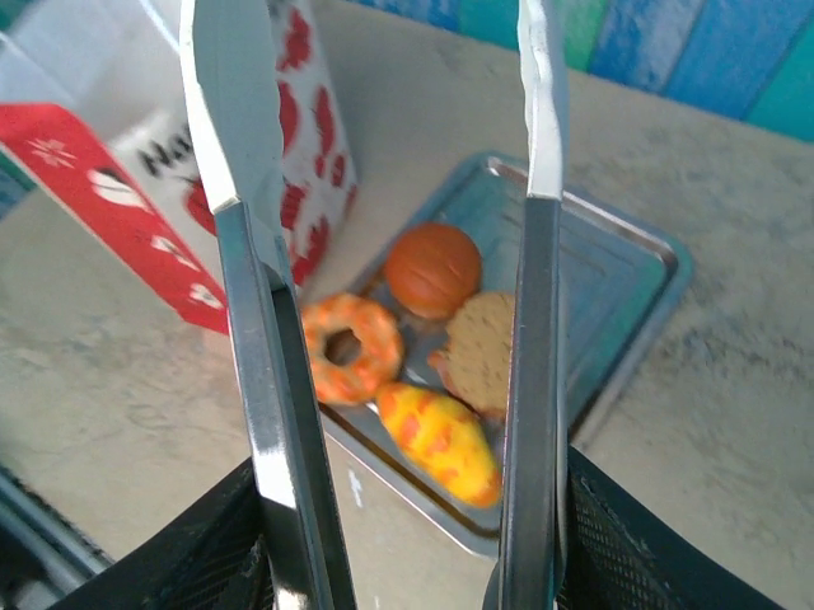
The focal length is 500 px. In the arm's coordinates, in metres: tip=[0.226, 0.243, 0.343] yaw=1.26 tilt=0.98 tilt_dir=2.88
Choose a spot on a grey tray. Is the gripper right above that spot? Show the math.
Grey tray: at (630, 273)
Going straight down, the gripper lands at: (449, 545)
Offset right in the picture ~ 0.186 m
Offset up in the picture ~ 0.237 m
Picture right, in the arm's axes = (cos(yaw), sin(yaw)) = (cos(1.26), sin(1.26)) = (0.306, 0.952)
Picture up, in the arm's axes = (-sin(yaw), cos(yaw)) = (-0.952, 0.306)
Move = offset right * picture right + offset up * picture up = 0.186 * (0.306, 0.952) + 0.237 * (-0.952, 0.306) = (-0.169, 0.250) m
Goal = tip + move = (0.226, 0.243) + (-0.169, 0.250) = (0.057, 0.493) m
Distance to move = sqrt((-0.169)**2 + 0.250**2) = 0.302 m
Lined up (within 0.02 m)? 0.302 >= 0.02, so no
